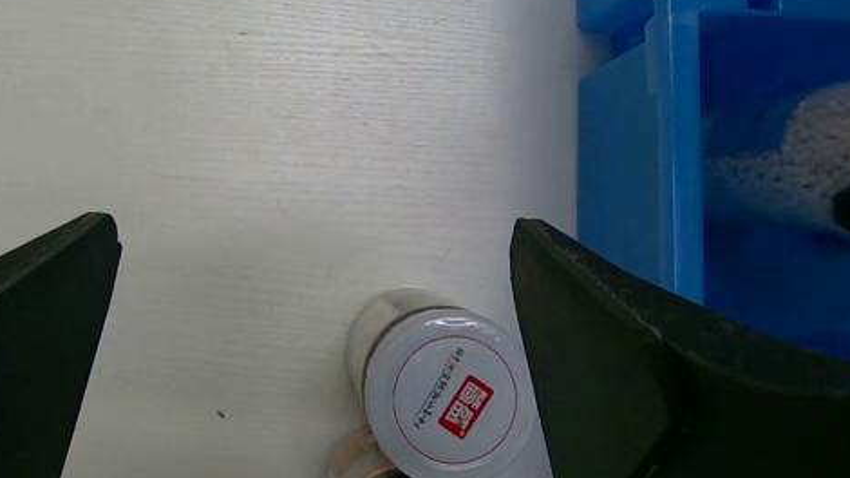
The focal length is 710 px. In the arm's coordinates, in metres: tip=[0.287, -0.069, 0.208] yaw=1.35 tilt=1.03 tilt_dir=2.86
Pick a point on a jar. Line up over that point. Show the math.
Jar: pixel (440, 373)
Spot straight below the gripper: (286, 246)
Gap right in the picture ≈ 0.053 m
Gap up in the picture ≈ -0.045 m
Picture right, in the arm's axes = (cos(yaw), sin(yaw)) = (cos(1.35), sin(1.35)) = (0.219, 0.976)
Picture up, in the arm's axes = (-sin(yaw), cos(yaw)) = (-0.976, 0.219)
Move = gap right * picture right + gap up * picture up = 0.053 * (0.219, 0.976) + (-0.045) * (-0.976, 0.219) = (0.056, 0.042) m
New position = tip + move = (0.287, -0.069) + (0.056, 0.042) = (0.343, -0.027) m
Length of the move = sqrt(0.056^2 + 0.042^2) = 0.070 m
Lined up to begin with (within 0.02 m)? 0.070 >= 0.02, so no
